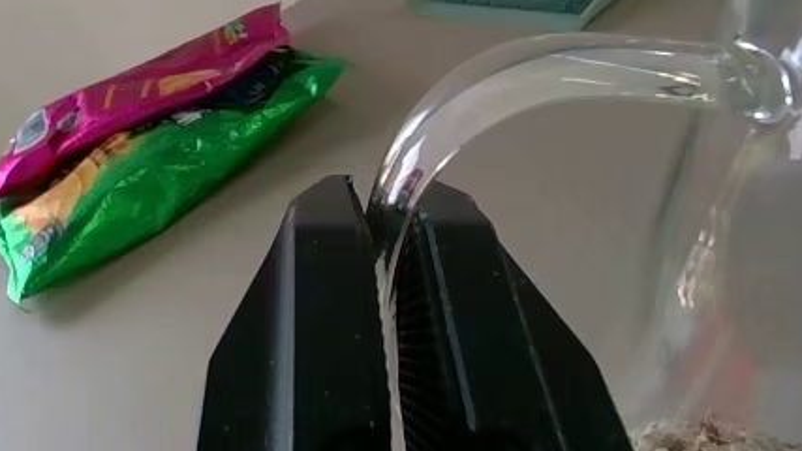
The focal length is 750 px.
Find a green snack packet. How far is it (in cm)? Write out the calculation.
Pixel: (158, 168)
Opposite edges: (3, 255), (337, 78)
Span in pixels = sqrt((337 - 3)^2 + (255 - 78)^2) = 378 px
Real span: about 18.8 cm
Distance from the camera = focal length * real span / span in pixels = 750 * 18.8 / 378 = 37.3 cm
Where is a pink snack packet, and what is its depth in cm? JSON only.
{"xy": [171, 79], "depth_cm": 42.3}
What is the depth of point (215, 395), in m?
0.065
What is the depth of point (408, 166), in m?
0.085
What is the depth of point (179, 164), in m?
0.359
